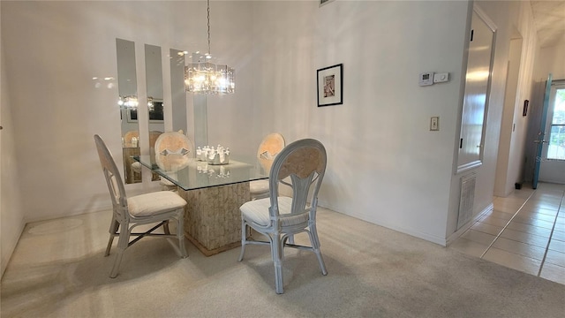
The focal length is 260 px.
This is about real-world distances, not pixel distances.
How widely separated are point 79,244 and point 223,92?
2059 millimetres

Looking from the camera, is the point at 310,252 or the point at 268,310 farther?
the point at 310,252

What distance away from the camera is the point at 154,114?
3574 millimetres

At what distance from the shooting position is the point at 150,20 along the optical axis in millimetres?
3465

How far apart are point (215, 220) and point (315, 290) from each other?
3.36ft

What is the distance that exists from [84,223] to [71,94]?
4.97 feet

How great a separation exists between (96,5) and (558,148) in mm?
8254

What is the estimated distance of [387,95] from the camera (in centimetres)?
272

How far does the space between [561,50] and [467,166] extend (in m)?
4.73

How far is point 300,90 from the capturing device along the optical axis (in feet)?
12.3

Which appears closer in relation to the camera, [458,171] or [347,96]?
[458,171]

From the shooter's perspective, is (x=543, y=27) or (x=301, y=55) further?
(x=543, y=27)

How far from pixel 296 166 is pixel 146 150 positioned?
8.99ft

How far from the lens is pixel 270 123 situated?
4344 mm

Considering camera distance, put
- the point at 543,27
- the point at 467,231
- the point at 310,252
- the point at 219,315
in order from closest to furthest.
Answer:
the point at 219,315, the point at 310,252, the point at 467,231, the point at 543,27

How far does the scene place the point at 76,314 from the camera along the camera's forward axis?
4.93ft

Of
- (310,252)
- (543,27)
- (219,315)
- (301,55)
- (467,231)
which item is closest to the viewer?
(219,315)

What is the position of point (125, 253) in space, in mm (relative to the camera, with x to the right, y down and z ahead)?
(-1353, 812, 2219)

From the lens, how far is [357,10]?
2924mm

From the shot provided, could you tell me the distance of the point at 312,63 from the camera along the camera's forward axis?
139 inches

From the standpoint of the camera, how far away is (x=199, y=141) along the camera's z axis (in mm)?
4043

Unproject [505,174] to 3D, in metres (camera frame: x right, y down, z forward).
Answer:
(3.50, 0.24, 4.04)

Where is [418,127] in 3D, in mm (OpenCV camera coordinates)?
(1329, -305, 2504)
